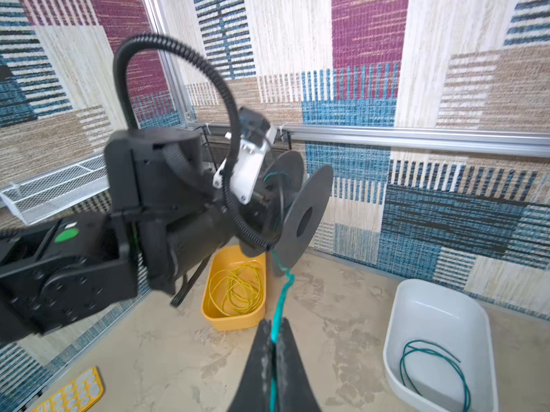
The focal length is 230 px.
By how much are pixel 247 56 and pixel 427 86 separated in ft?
1.351

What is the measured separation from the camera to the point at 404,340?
1.687 feet

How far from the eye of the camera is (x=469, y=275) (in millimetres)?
580

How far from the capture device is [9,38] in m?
0.443

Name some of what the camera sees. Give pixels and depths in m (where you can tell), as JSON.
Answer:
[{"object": "teal cable", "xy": [282, 296]}, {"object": "white bin", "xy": [447, 313], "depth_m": 0.542}, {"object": "dark grey spool", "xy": [307, 217]}, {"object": "yellow bin", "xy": [232, 323], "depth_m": 0.551}]

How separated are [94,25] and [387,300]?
96.3cm

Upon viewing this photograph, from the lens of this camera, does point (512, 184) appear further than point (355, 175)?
No

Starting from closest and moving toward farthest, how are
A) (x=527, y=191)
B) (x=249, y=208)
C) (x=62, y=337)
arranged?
(x=249, y=208) < (x=527, y=191) < (x=62, y=337)

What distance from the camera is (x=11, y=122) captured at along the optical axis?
0.466m

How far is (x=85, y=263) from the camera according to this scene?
0.165 meters

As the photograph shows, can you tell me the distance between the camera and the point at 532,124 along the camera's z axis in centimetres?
39.6

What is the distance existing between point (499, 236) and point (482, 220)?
48 mm

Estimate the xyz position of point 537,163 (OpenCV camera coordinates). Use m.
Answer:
(0.473, -0.071, 0.421)

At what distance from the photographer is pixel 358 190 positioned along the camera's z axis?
0.626 m

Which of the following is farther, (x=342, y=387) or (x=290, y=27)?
(x=290, y=27)

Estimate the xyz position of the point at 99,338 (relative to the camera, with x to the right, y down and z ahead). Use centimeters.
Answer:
(-49.8, 35.0, 65.5)

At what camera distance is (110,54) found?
59.0 cm

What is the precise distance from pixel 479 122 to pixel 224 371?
2.273ft
